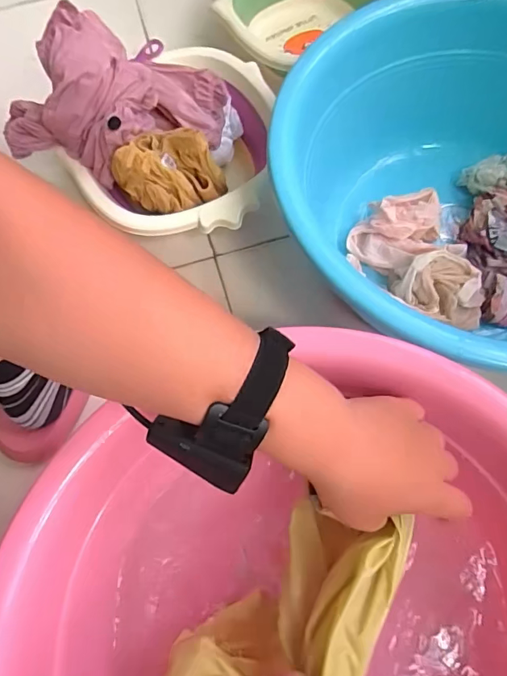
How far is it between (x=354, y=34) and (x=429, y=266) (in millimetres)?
268

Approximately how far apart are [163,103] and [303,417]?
1.499 ft

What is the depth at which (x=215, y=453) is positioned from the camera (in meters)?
0.294

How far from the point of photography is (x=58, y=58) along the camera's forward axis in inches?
18.00

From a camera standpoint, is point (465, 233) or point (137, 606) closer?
point (137, 606)

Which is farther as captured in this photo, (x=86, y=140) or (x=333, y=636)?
(x=86, y=140)

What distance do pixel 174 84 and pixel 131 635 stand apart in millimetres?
592

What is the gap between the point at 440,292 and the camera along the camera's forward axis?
516 mm

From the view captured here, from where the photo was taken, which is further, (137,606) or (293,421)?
(137,606)

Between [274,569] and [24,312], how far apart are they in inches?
13.68

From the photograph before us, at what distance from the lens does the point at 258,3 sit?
73.3 cm

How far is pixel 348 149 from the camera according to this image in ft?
1.876

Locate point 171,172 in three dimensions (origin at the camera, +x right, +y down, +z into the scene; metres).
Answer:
(-0.092, -0.185, 0.510)

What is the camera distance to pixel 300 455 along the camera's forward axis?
27.0 cm

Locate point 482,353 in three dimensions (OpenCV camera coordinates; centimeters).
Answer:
(18.1, 1.2, 36.0)

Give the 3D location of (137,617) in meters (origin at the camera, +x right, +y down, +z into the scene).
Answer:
(-0.102, 0.248, 0.402)

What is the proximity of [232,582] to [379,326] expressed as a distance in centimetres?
27.4

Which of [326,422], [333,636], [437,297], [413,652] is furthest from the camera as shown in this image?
[437,297]

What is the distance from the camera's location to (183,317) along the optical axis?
233 millimetres

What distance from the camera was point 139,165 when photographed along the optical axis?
482 mm

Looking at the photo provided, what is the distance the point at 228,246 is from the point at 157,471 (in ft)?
1.007

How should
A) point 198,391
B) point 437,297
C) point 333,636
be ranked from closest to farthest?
point 198,391 < point 333,636 < point 437,297

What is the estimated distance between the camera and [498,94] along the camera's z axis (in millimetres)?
560
